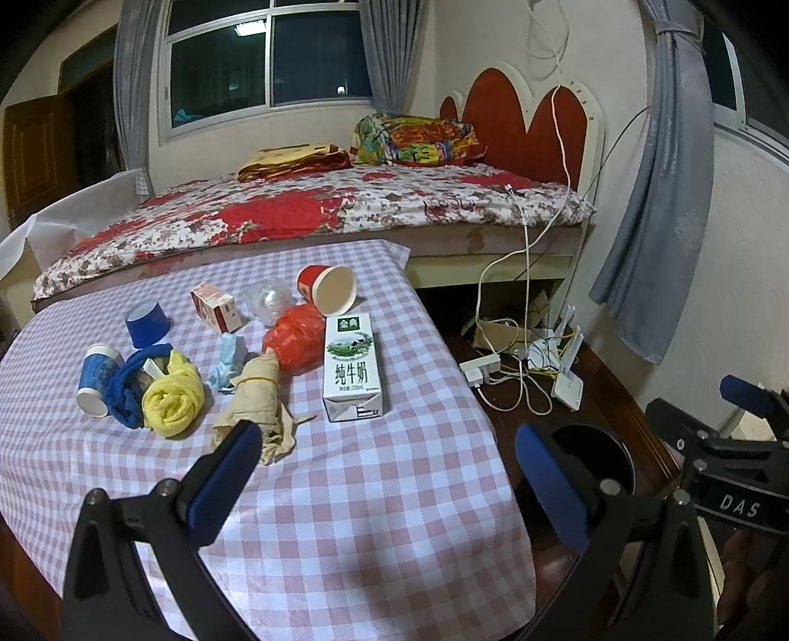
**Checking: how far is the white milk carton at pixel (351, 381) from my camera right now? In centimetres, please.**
Roughly 27.5 centimetres from the viewpoint.

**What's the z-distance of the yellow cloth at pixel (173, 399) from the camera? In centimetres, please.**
Depth: 24.9 centimetres.

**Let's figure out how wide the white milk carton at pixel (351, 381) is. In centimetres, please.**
Probably around 5.2 centimetres.

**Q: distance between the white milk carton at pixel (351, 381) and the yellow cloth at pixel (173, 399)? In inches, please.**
Around 7.5 inches, point to point.

